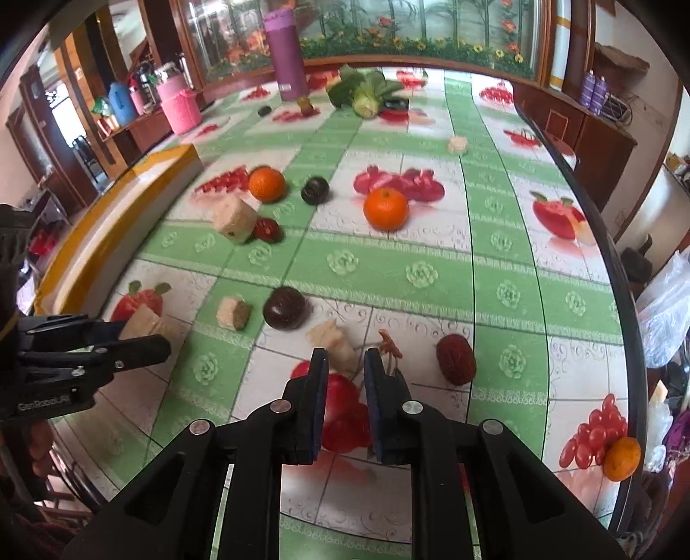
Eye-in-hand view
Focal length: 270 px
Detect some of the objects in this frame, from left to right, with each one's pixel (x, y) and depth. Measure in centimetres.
- beige root chunk: [144, 322], 13.5 cm
- pink container: [181, 110], 40.6 cm
- beige root chunk: [232, 313], 15.5 cm
- beige root chunk: [233, 218], 18.4 cm
- dark round fruit: [285, 307], 15.3 cm
- dark round fruit: [315, 190], 21.5 cm
- beige root chunk: [342, 356], 14.7 cm
- green leafy vegetable: [366, 93], 32.1 cm
- beige root chunk: [456, 144], 25.2 cm

